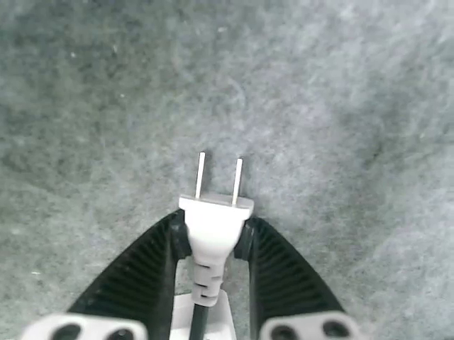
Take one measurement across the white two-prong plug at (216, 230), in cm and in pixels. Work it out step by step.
Real span ≈ 2.0 cm
Opposite edges: (184, 217), (238, 239)
Apparent span = √((238 − 184)² + (239 − 217)²) = 58 px
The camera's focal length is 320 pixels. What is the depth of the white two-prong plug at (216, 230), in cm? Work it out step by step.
Distance = focal length × real span / apparent span = 320 × 2.0 / 58 = 11.0 cm
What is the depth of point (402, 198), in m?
0.12
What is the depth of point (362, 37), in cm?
9.6
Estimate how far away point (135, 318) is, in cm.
7.9
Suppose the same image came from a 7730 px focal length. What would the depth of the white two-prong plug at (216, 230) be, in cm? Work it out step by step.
Distance = focal length × real span / apparent span = 7730 × 2.0 / 58 = 266.6 cm
